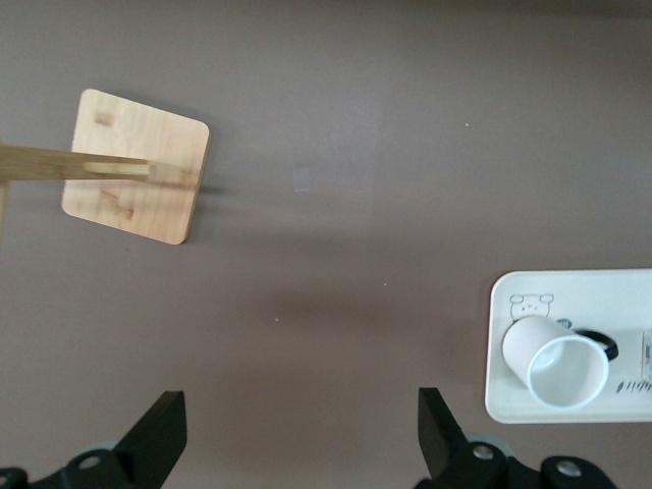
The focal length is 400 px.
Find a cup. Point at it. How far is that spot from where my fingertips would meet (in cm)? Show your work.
Where the fingertips would meet: pixel (304, 398), depth ≈ 16.4 cm
Cup: pixel (560, 362), depth ≈ 53.5 cm
Ahead = object depth - fingertip depth = 53.5 - 16.4 = 37.1 cm
Right of the fingertips ≈ 32.7 cm
Down from the fingertips ≈ 9.3 cm
Total distance = sqrt(ahead^2 + right^2 + down^2) = sqrt(37.1^2 + 32.7^2 + 9.3^2) = 50.3 cm
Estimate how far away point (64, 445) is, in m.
0.561
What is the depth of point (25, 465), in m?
0.563
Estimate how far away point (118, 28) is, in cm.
47.7
